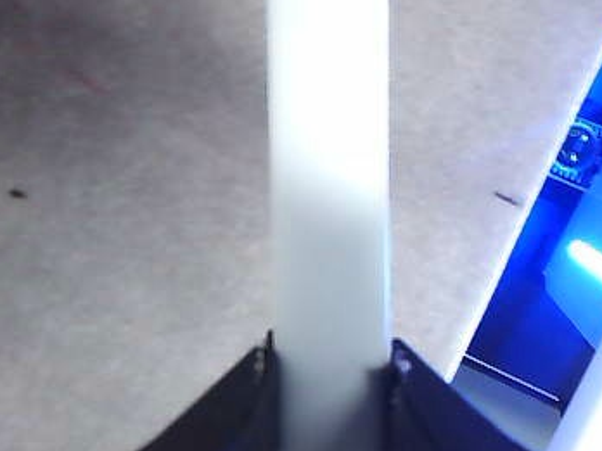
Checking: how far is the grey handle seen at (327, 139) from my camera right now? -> Depth: 113 mm.
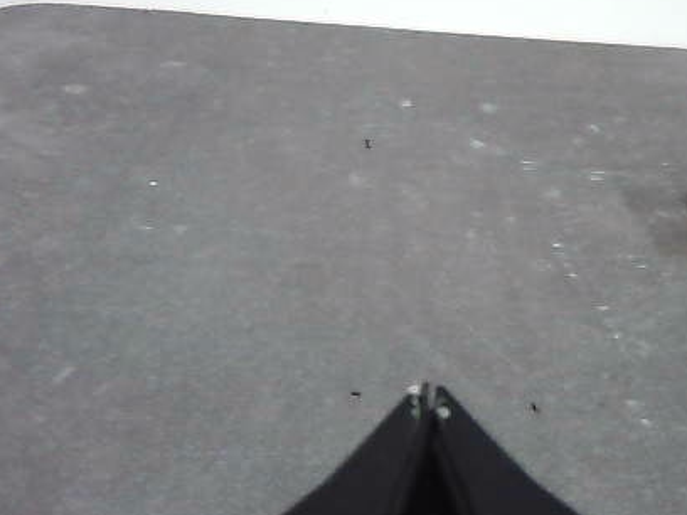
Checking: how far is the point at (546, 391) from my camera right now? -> Depth: 313 mm.
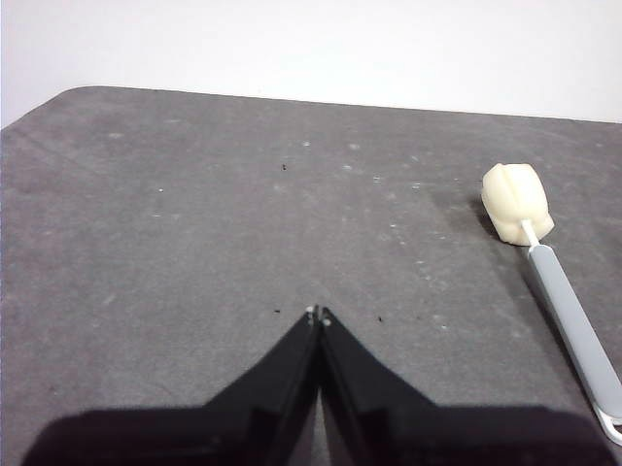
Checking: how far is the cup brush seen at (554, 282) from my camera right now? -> Depth: 330 mm.
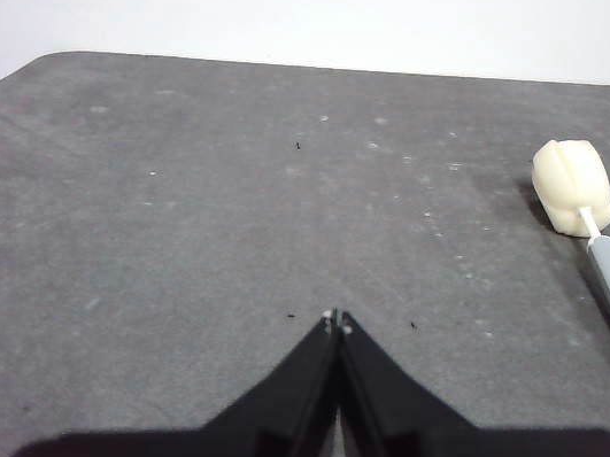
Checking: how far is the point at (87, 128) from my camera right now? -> Depth: 523 mm.
